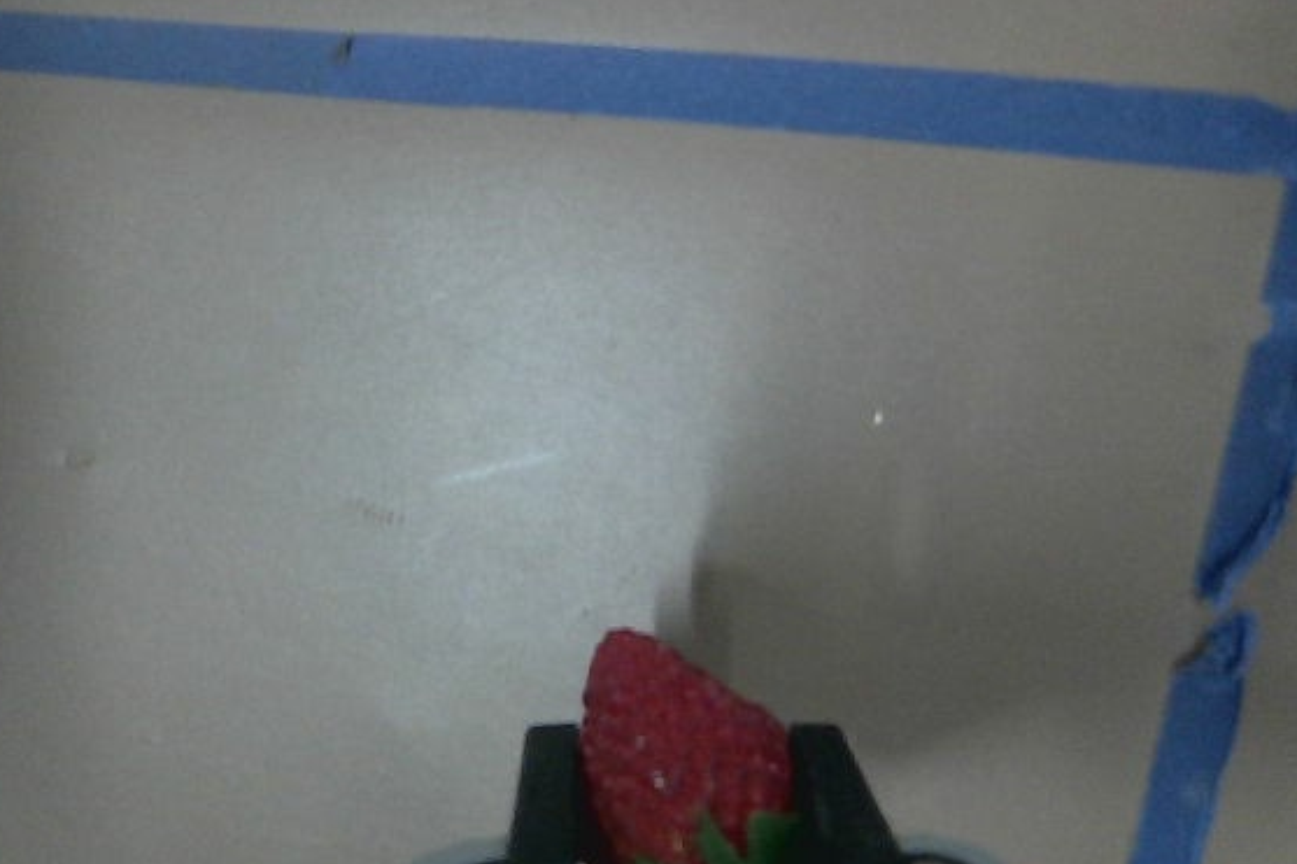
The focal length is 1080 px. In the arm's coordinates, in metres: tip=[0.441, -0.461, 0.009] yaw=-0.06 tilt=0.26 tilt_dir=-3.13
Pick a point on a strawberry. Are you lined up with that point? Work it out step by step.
Strawberry: at (695, 825)
Where the gripper would land: (683, 793)
Gap right in the image ~ 0.007 m
Gap up in the image ~ 0.011 m (measured in the arm's xy plane; from this camera angle, the point appears below the landing spot)
Image right, in the arm's axes = (cos(yaw), sin(yaw)) = (cos(-0.06), sin(-0.06)) = (0.998, -0.060)
Image up, in the arm's axes = (-sin(yaw), cos(yaw)) = (0.060, 0.998)
Move = gap right * image right + gap up * image up = 0.007 * (0.998, -0.060) + 0.011 * (0.060, 0.998) = (0.008, 0.011) m
Goal = tip + move = (0.441, -0.461) + (0.008, 0.011) = (0.449, -0.450) m
Length of the move = sqrt(0.008**2 + 0.011**2) = 0.014 m
Lined up (within 0.02 m)? 0.014 < 0.02, so yes
